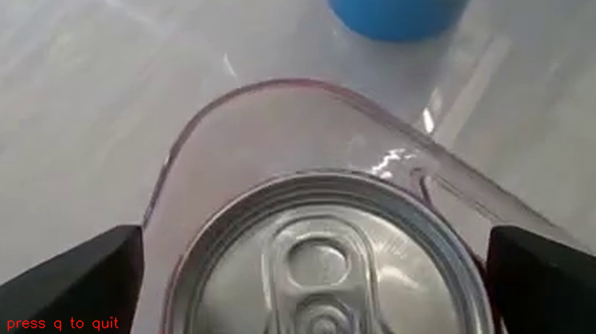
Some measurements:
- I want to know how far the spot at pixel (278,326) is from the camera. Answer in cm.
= 9.2
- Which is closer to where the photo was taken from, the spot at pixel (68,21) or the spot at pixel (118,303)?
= spot at pixel (118,303)
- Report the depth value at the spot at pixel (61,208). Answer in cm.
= 23.9
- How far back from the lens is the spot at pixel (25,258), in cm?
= 23.3
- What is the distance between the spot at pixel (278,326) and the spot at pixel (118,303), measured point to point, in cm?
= 2.7
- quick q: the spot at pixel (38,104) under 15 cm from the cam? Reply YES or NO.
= NO
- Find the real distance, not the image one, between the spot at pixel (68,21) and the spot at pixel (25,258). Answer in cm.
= 11.5
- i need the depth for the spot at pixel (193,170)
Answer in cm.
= 24.2
